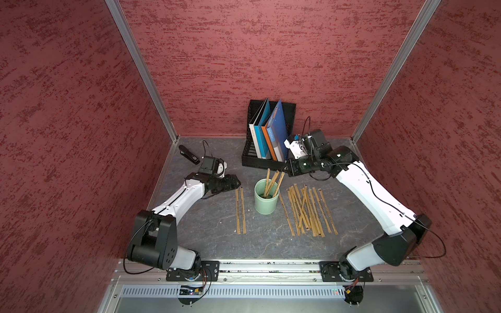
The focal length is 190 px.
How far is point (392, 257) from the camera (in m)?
0.45
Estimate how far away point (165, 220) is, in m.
0.44
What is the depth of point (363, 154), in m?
1.20
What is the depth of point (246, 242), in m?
0.83
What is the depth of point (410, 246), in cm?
40.1
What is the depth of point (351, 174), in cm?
47.8
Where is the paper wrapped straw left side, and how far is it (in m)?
(244, 232), 0.855 m
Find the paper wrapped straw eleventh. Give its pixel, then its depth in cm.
(307, 227), 85.0 cm
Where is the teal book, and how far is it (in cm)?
(261, 134), 89.6 cm
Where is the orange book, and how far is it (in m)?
(264, 128), 0.867 m
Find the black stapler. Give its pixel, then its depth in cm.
(184, 150), 111.0 cm
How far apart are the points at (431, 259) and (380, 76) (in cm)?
82.9
